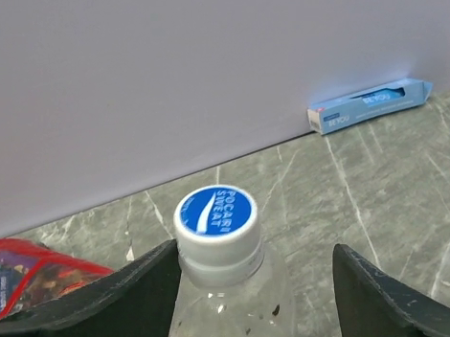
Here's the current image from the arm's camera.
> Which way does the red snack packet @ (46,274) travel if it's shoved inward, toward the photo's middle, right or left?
Right.
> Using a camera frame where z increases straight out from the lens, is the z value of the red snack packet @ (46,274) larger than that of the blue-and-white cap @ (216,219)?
Yes.
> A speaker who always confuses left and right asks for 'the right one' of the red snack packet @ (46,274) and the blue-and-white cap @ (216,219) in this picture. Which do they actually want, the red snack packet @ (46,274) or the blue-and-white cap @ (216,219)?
The red snack packet.
